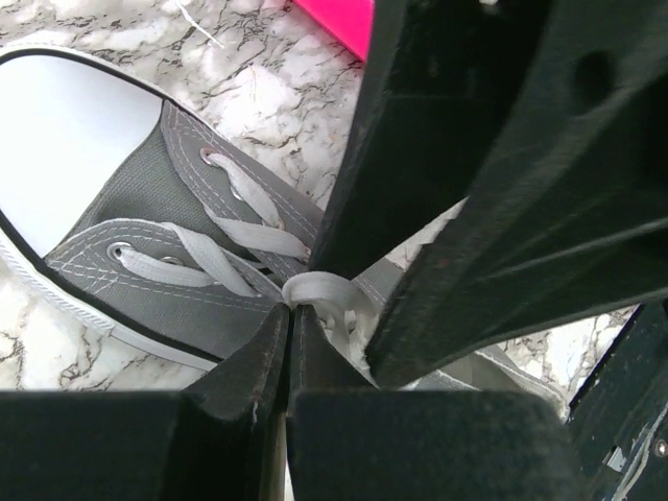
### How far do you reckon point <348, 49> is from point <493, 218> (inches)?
They're about 7 in apart.

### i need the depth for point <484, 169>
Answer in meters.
It's roughly 0.09 m from the lens.

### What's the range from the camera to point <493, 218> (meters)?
Looks like 0.09 m.

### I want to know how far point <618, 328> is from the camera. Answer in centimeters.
33 cm, roughly.

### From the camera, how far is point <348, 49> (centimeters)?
The depth is 24 cm.

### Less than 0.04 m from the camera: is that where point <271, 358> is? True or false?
false

